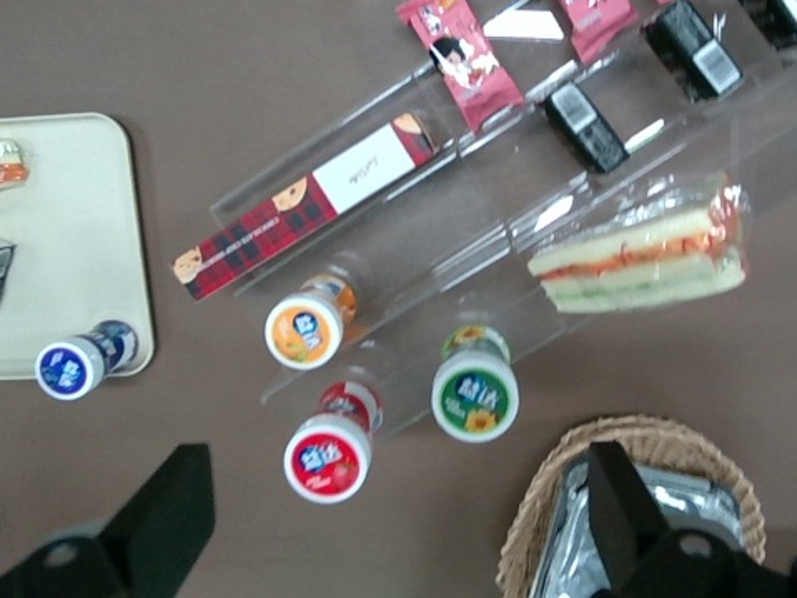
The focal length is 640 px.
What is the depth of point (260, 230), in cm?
51.8
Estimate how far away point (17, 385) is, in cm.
67.2
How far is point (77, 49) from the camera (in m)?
0.62
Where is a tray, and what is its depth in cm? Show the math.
Location: (70, 222)
Edges: (22, 119), (31, 377)
Size in pixels = sqrt((31 - 22)^2 + (377 - 119)^2) = 258 px
Physical size ≈ 26.7 cm
Distance from the camera = focal length * physical size / size in pixels = 640 * 26.7 / 258 = 66.2 cm
